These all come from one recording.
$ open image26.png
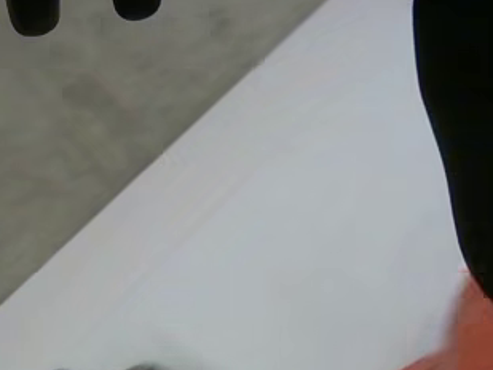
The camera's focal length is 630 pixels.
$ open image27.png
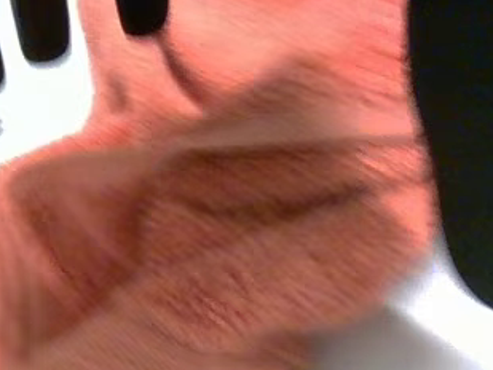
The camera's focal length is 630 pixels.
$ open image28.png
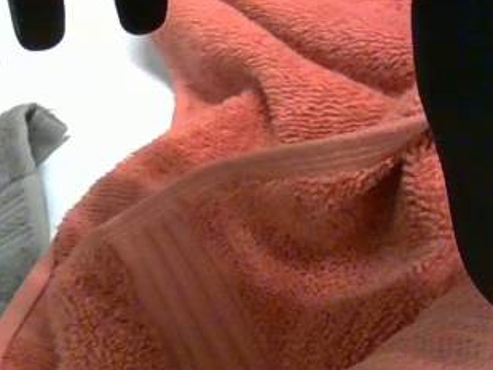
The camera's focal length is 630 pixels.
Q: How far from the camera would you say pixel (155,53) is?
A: around 332 millimetres
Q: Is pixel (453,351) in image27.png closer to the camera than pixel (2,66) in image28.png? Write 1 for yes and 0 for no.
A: 1
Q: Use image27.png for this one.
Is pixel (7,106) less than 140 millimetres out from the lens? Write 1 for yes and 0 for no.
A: 0
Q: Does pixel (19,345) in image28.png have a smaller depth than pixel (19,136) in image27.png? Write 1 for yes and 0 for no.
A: 1
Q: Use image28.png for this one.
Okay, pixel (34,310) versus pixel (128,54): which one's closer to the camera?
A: pixel (34,310)
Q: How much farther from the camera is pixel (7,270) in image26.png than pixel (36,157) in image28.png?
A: 307 millimetres
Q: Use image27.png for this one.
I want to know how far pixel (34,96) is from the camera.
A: around 339 millimetres
